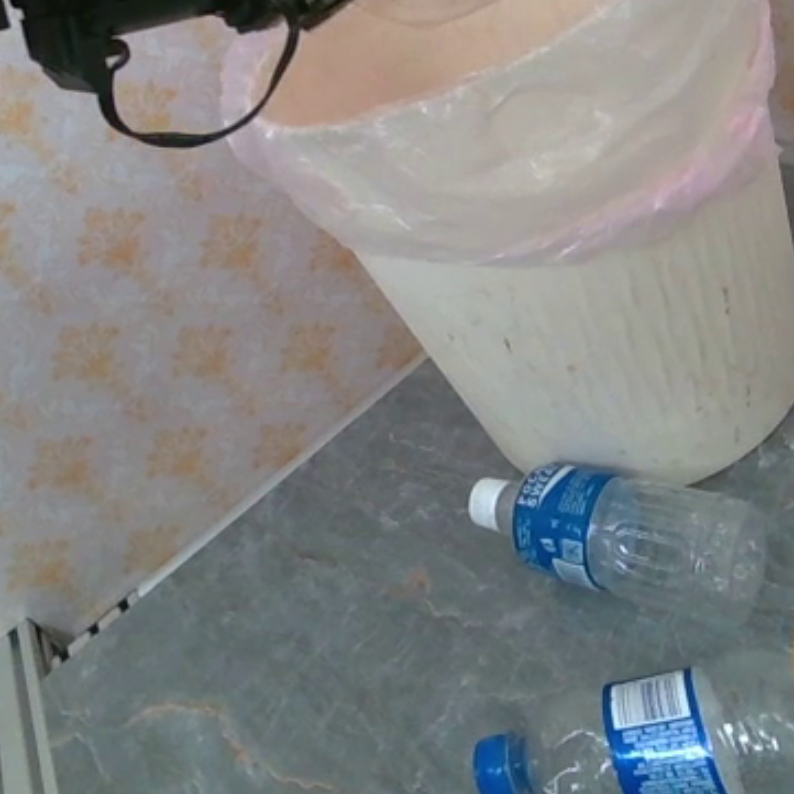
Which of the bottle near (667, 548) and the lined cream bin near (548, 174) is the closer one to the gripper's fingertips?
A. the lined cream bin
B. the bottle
A.

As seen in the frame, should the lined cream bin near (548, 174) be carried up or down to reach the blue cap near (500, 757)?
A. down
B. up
A.

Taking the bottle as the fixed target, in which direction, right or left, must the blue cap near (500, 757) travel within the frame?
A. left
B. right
B.

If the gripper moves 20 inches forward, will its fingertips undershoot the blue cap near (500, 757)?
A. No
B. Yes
A.

